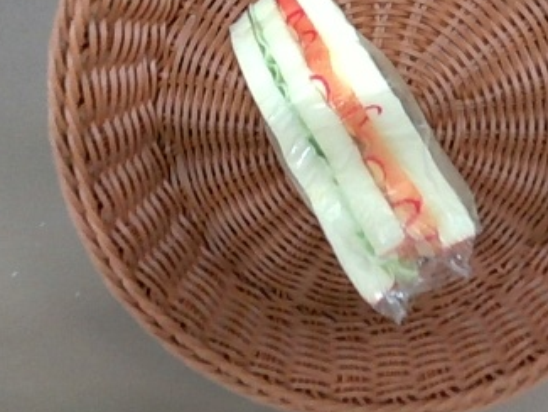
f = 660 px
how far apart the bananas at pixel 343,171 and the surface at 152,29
I don't see the bananas anywhere in the frame.
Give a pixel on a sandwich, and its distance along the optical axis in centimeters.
354,159, 24.1 cm
